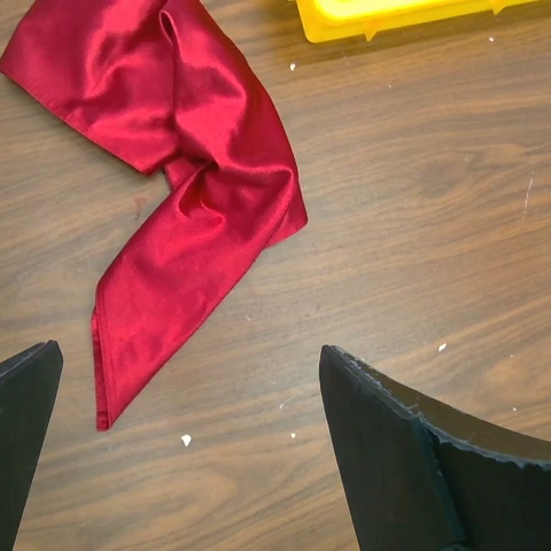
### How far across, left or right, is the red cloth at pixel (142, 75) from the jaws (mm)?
42 to the left

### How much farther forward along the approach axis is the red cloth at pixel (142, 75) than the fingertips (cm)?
25.4

